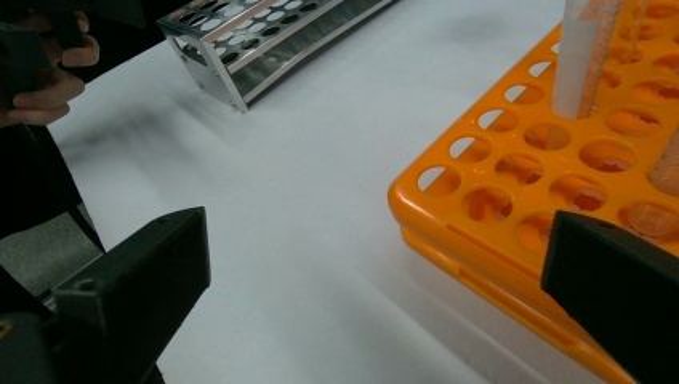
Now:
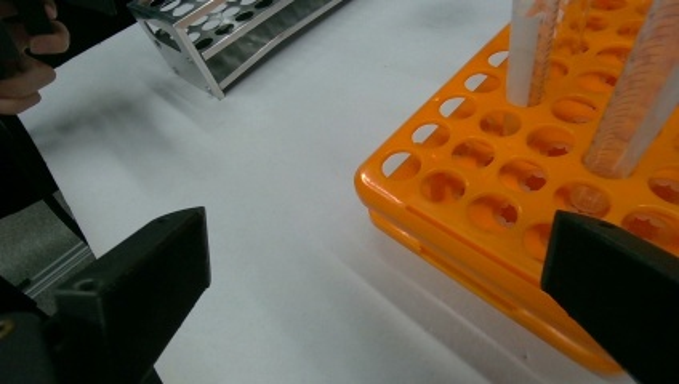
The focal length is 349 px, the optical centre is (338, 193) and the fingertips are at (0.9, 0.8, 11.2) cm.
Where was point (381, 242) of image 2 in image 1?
[414, 263]
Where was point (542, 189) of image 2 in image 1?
[601, 209]
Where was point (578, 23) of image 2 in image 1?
[630, 31]
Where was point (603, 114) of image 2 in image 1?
[676, 125]
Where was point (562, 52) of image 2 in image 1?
[612, 61]
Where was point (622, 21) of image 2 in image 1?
[675, 29]
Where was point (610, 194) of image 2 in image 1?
out of view
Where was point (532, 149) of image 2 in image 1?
[587, 164]
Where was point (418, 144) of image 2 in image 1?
[455, 159]
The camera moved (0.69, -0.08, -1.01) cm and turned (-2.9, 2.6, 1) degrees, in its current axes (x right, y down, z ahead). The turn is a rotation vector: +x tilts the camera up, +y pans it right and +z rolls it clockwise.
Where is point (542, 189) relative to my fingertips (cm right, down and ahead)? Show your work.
Match in image 1: (601, 209)
Lens distortion: small
Corrected for the turn = (601, 209) rotated by (2.9, -2.6, -1) degrees = (577, 187)
Parallax in x = 577 - 542 = 35 px
Pixels from centre = 577 - 338 = 239 px
Depth = (focal length · move right - pixels from centre · move ahead) / parallax = (349 · 0.69 - 239 · (-1.01)) / 35 = (240.81 - (-241.39)) / 35 = 482.2 / 35 = 13.8 cm
Right of the camera = (x - centre x) · depth / focal length = (542 - 338) · 13.8 / 349 = 8.1 cm
Down from the camera = (y - centre y) · depth / focal length = (189 - 193) · 13.8 / 349 = -0.2 cm
From the fingertips = (right, down, depth) - fingertips = (8.1, -0.2, 13.8) - (0.9, 0.8, 11.2) = (7.2, -1.0, 2.6) cm
Between the fingers? no
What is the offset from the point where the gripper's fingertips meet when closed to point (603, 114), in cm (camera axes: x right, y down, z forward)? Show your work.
Match in image 1: (676, 125)
Lens distortion: small
Corrected for the turn = (676, 125) rotated by (2.9, -2.6, -1) degrees = (649, 104)
Parallax in x = 649 - 603 = 46 px
Pixels from centre = 649 - 338 = 311 px
Depth = (focal length · move right - pixels from centre · move ahead) / parallax = (349 · 0.69 - 311 · (-1.01)) / 46 = (240.81 - (-314.11)) / 46 = 554.92 / 46 = 12.1 cm
Right of the camera = (x - centre x) · depth / focal length = (603 - 338) · 12.1 / 349 = 9.2 cm
Down from the camera = (y - centre y) · depth / focal length = (114 - 193) · 12.1 / 349 = -2.7 cm
From the fingertips = (right, down, depth) - fingertips = (9.2, -2.7, 12.1) - (0.9, 0.8, 11.2) = (8.3, -3.5, 0.9) cm
Between the fingers? no
